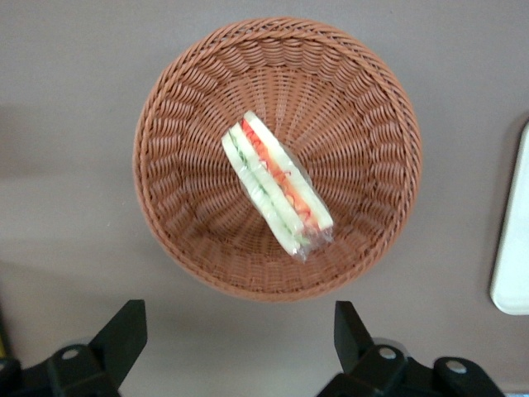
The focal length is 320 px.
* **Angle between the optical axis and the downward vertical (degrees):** 17
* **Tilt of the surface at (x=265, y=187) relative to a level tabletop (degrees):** 42
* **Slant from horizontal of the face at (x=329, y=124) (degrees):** 9
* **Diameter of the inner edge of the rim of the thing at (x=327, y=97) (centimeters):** 27
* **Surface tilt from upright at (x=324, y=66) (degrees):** 25
